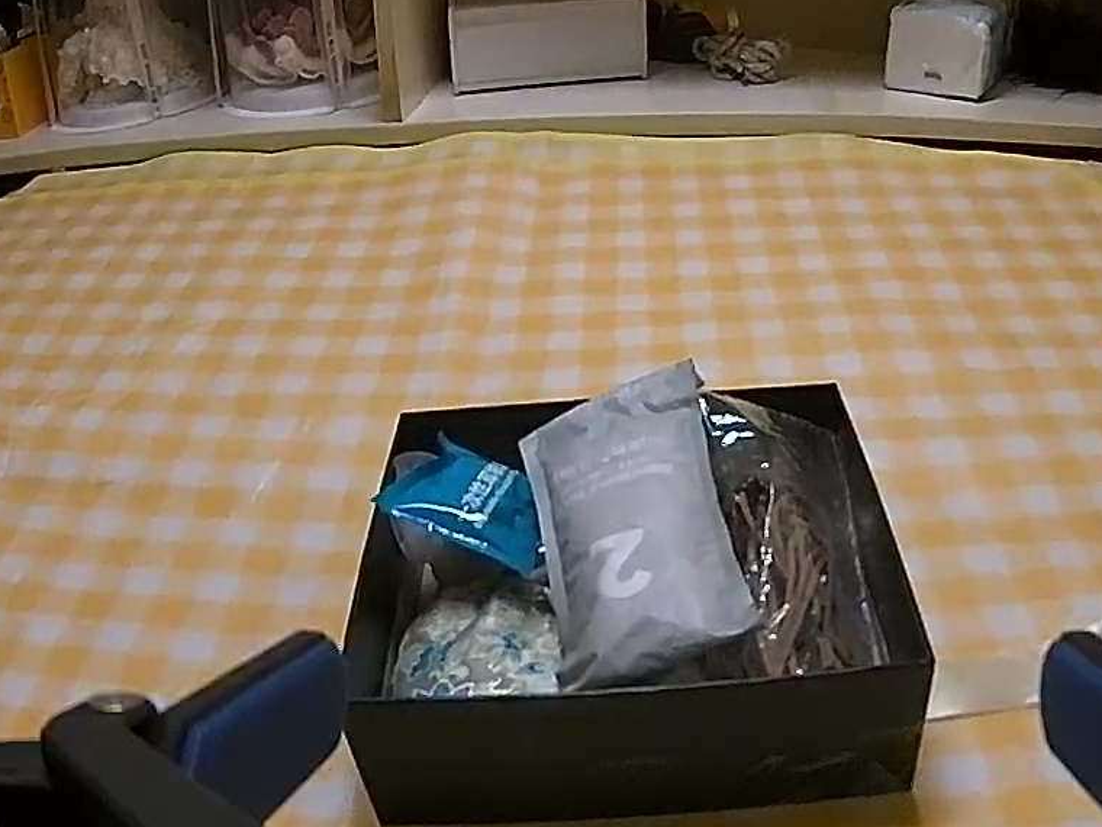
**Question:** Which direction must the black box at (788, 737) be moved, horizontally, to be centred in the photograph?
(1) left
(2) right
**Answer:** 1

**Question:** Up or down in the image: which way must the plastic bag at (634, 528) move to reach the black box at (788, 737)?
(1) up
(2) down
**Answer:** 2

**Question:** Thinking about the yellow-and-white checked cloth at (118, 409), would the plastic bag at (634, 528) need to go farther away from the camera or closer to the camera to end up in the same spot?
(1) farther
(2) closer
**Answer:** 1

